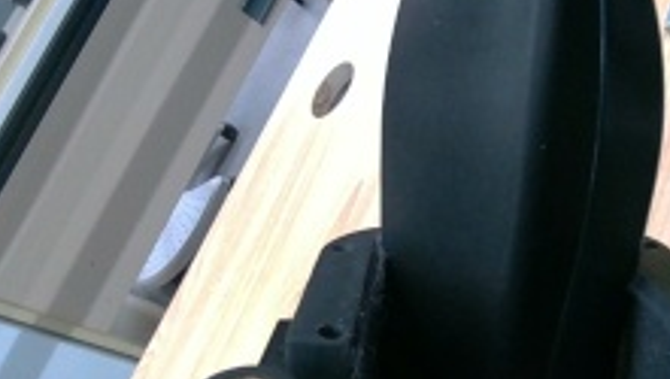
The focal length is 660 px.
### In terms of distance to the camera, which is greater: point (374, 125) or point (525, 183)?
Point (374, 125) is further.

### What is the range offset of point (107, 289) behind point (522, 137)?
Point (107, 289) is farther by 1.43 m.

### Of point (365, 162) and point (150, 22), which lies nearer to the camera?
It's point (365, 162).

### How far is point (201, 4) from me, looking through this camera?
Close to 1.50 m.

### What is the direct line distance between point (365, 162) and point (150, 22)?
Looks like 1.14 m.

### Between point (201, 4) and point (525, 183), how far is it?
It's about 1.52 m.

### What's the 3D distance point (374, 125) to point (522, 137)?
About 0.38 m, straight-line.

